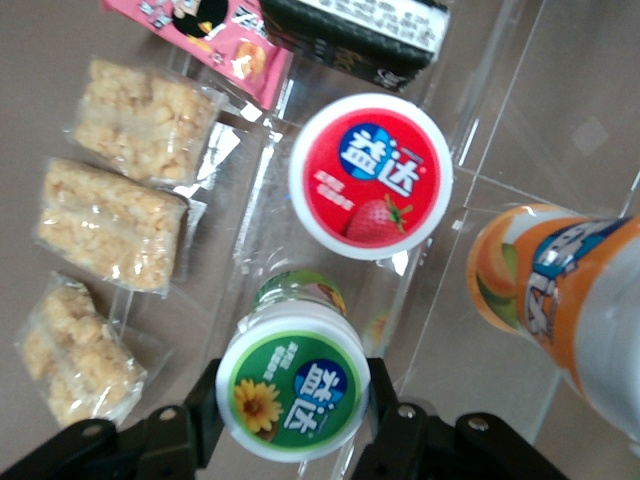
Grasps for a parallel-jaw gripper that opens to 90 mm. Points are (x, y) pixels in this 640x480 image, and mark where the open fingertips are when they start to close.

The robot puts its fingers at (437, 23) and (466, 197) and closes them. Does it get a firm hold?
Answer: No

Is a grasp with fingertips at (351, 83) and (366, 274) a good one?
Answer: Yes

